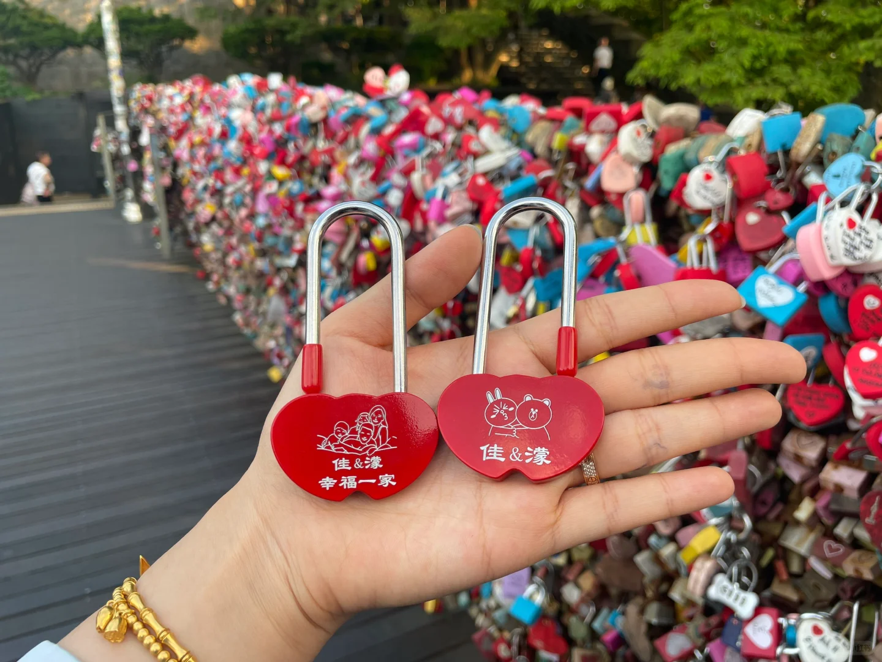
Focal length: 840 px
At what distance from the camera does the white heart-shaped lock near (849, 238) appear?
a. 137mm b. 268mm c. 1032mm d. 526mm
d
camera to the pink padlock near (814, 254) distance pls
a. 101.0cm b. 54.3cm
b
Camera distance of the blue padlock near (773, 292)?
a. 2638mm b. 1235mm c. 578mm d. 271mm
c
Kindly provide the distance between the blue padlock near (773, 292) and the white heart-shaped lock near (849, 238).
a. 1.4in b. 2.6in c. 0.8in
b
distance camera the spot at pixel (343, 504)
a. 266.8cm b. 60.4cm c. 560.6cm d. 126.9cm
b
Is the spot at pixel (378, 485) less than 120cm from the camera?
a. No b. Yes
b
